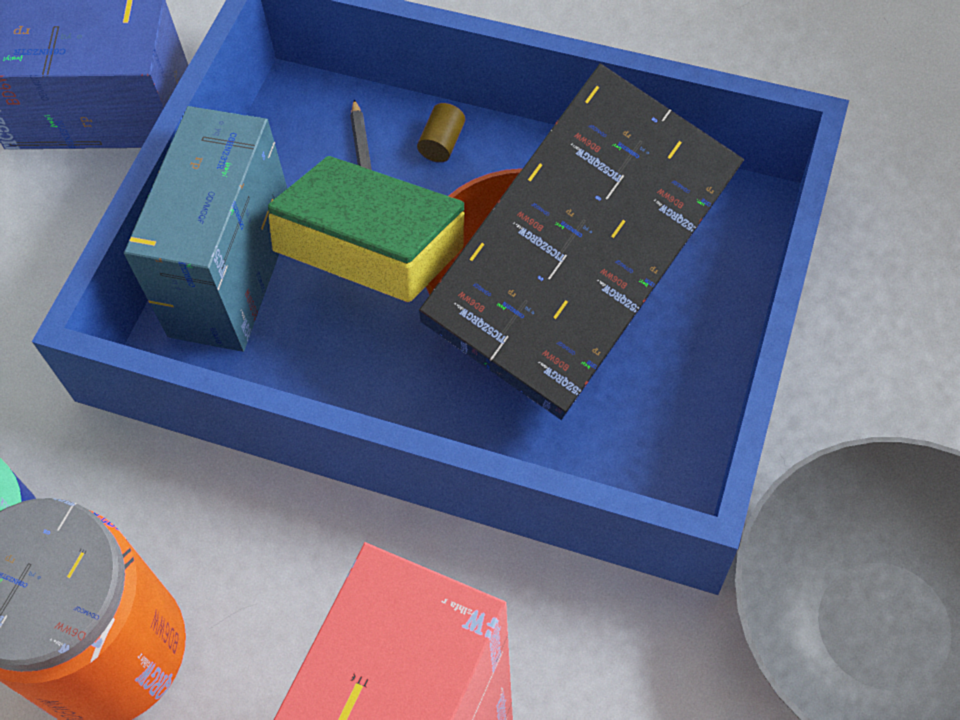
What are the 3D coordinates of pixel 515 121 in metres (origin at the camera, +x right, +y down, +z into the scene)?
(0.024, -0.162, 0.853)

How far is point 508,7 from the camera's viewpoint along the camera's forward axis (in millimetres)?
907

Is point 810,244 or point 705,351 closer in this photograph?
point 810,244

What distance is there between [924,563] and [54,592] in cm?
45.6

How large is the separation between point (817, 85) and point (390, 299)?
333 millimetres

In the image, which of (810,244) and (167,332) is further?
(167,332)

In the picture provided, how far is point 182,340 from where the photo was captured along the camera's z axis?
0.78 meters

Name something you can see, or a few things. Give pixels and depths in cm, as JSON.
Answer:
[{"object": "cylinder", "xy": [441, 132], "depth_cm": 82.2}]

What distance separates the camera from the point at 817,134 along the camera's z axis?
0.75 metres

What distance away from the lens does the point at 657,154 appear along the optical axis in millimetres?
707

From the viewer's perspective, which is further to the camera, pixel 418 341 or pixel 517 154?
pixel 517 154

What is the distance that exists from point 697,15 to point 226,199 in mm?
384

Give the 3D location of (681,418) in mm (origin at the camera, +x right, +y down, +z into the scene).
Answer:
(119, 35, 743)

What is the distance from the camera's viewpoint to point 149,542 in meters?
0.72

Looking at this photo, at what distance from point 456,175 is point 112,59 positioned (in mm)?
231

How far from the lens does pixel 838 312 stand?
0.78 m

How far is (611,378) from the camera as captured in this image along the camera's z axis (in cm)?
75.7

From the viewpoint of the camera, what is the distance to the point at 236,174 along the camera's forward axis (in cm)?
72.0
